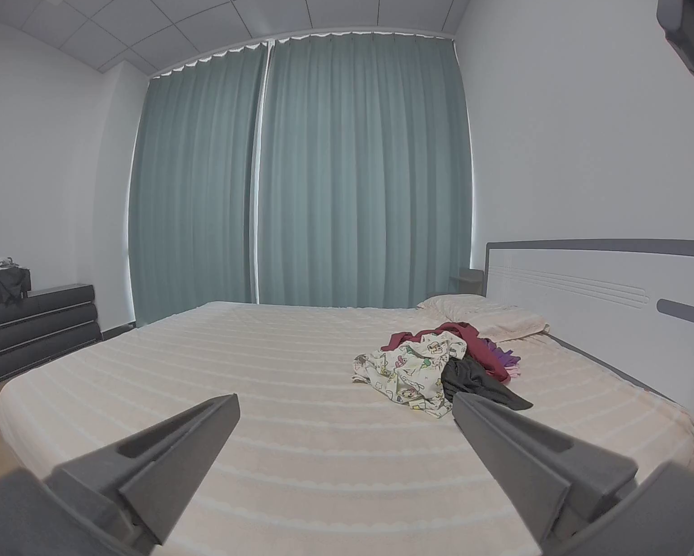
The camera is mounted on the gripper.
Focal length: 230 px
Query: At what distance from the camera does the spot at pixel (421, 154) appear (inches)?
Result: 68.0 inches.
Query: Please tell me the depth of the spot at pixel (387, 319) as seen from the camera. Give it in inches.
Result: 51.0 inches.
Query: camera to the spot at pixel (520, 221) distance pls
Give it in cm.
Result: 112.3 centimeters.
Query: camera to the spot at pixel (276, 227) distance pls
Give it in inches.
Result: 72.7 inches.
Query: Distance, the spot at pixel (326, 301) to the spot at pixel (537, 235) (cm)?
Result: 151.2 centimeters.
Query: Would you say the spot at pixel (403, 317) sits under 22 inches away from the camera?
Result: No.
